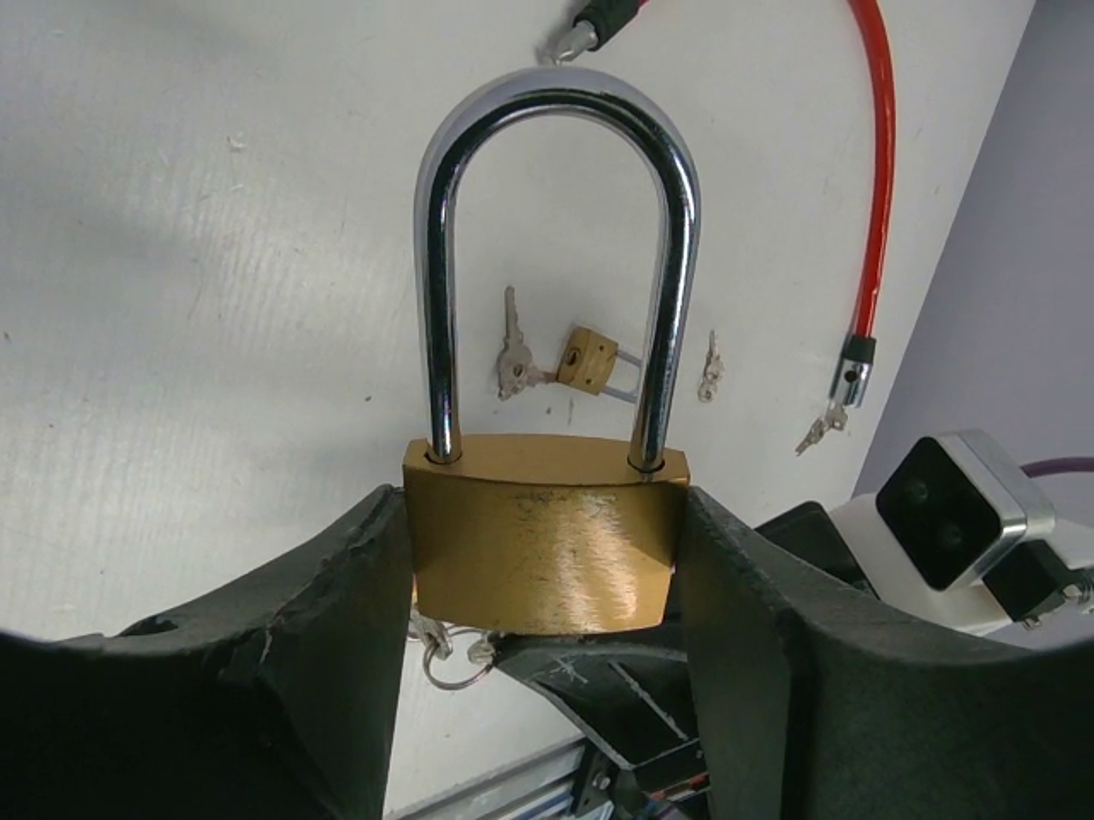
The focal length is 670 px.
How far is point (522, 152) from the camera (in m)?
0.278
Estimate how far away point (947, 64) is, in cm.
54.1
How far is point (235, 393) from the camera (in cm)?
22.8
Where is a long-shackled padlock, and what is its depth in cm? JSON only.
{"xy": [544, 533], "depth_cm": 13.3}
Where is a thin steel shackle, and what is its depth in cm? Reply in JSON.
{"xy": [578, 93], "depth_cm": 9.4}
